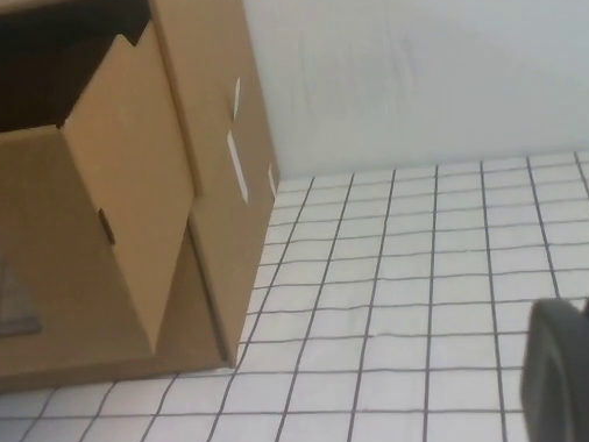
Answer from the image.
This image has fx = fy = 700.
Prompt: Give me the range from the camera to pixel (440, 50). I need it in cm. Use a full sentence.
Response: From the lens, pixel (440, 50) is about 69.8 centimeters away.

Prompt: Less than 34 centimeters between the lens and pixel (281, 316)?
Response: No

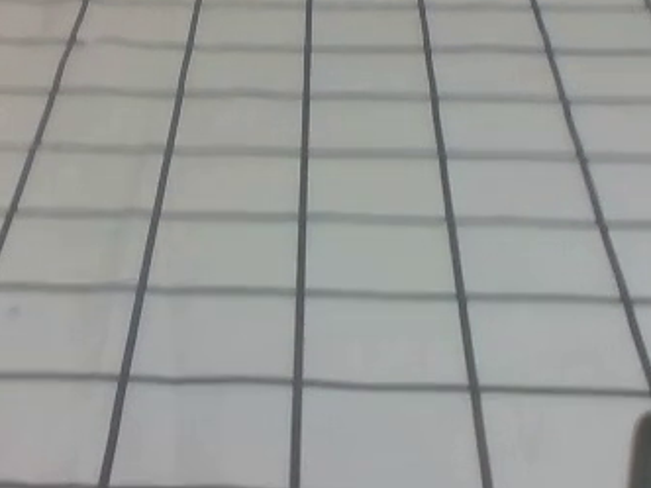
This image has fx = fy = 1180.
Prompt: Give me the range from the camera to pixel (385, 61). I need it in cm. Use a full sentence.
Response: From the lens, pixel (385, 61) is about 45.9 centimeters away.

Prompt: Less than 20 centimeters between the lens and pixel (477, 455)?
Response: No

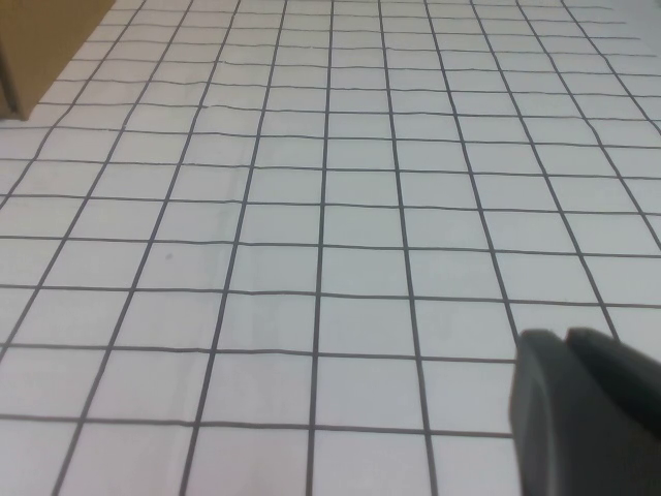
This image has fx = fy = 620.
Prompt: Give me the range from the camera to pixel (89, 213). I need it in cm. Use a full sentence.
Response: From the lens, pixel (89, 213) is about 36.4 centimeters away.

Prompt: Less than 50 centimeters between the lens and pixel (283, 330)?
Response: Yes

